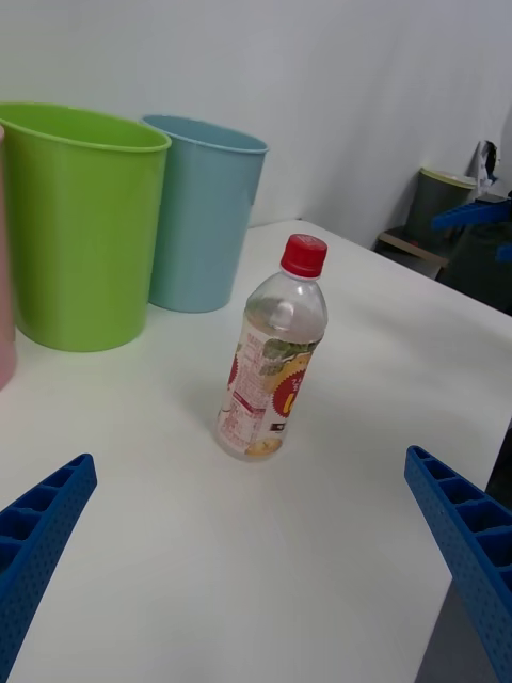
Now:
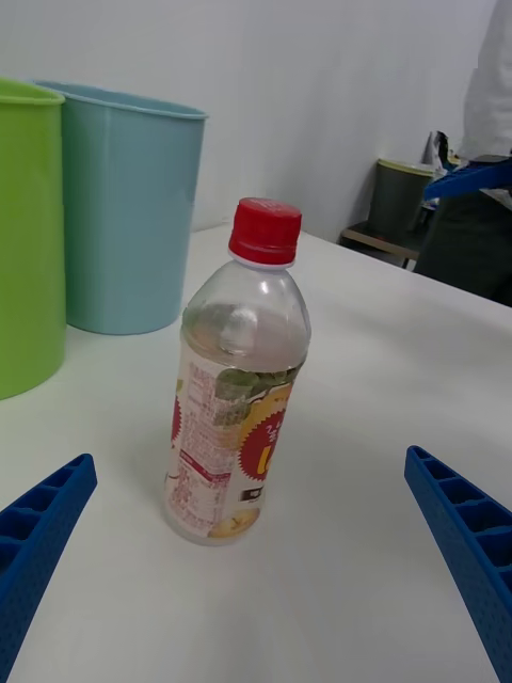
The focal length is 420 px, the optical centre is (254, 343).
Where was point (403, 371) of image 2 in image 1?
[407, 364]
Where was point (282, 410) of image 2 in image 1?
[303, 370]
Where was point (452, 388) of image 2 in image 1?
[446, 381]
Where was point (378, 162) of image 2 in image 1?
[420, 171]
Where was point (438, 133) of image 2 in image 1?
[487, 143]
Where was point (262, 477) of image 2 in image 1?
[286, 415]
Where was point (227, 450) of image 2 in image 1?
[265, 392]
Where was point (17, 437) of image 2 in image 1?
[115, 377]
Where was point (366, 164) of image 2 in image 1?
[408, 173]
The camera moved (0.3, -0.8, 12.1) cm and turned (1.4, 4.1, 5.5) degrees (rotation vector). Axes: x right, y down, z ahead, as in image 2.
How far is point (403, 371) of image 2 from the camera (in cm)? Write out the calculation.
Same point in image 1: (407, 364)
Lens distortion: small
With the camera's turn undone = (407, 364) rotated by (-1.4, -4.1, -5.5) degrees = (376, 361)
Shift in x = 376 - 403 = -27 px
Pixels from centre = 376 - 254 = 122 px
Depth = (focal length * move right - pixels from centre * move ahead) / shift = (420 * 0.3 - 122 * 12.1) / (-27) = (126 - 1476.2) / (-27) = -1350.2 / (-27) = 50.0 cm
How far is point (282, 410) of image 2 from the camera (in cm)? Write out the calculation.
Same point in image 1: (303, 370)
Lens distortion: small
With the camera's turn undone = (303, 370) rotated by (-1.4, -4.1, -5.5) degrees = (276, 377)
Shift in y = 377 - 410 = -33 px
Pixels from centre = 377 - 343 = 34 px
Depth = (focal length * move down - pixels from centre * move ahead) / shift = (420 * (-0.8) - 34 * 12.1) / (-33) = (-336 - 411.4) / (-33) = -747.4 / (-33) = 22.6 cm
